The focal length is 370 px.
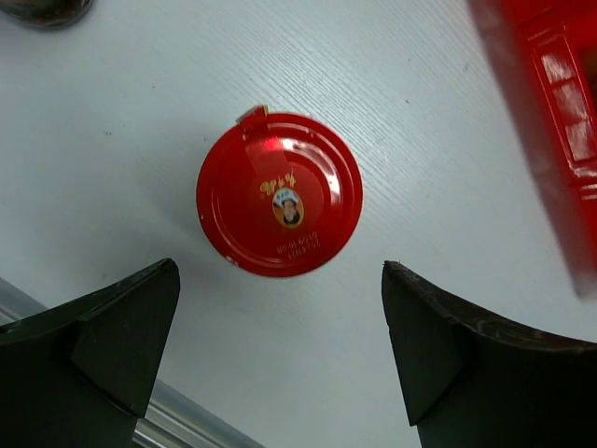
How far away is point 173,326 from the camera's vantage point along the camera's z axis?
0.29m

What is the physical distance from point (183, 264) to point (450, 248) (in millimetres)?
216

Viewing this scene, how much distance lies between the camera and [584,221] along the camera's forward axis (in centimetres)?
28.0

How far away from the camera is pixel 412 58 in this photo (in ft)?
0.88

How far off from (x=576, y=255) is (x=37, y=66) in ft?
1.47

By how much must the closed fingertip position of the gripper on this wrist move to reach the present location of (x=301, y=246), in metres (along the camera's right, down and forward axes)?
(0.009, -0.009, -0.002)

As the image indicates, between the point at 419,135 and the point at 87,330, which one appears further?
the point at 419,135

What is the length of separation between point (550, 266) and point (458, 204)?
108mm

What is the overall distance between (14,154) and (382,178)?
265mm

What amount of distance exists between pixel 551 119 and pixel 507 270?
0.13 m

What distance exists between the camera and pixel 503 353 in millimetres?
62

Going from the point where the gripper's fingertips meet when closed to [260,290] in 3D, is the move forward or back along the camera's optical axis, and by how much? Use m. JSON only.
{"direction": "forward", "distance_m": 0.142}

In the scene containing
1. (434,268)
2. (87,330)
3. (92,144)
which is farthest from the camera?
(434,268)

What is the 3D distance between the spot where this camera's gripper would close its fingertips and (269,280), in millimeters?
144

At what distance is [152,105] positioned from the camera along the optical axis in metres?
0.26

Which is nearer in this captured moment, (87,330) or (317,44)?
(87,330)

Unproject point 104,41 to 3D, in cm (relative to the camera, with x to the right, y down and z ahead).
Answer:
(-12.5, -12.5, 24.3)

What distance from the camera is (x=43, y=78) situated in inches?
9.59

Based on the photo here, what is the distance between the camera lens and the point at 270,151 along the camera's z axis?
13.7cm

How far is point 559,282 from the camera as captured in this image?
12.71 inches

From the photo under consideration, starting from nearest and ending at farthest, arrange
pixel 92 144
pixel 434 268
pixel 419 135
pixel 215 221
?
pixel 215 221
pixel 92 144
pixel 419 135
pixel 434 268

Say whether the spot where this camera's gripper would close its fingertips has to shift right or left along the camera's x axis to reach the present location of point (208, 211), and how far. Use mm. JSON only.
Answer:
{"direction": "left", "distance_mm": 26}

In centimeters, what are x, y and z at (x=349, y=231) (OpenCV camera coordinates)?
(2.4, 0.2, 15.0)

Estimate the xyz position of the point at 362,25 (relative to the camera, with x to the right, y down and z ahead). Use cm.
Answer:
(5.1, -14.4, 26.0)

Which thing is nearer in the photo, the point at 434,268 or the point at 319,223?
the point at 319,223

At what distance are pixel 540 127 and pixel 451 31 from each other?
0.351 feet

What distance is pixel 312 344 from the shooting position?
1.005 ft
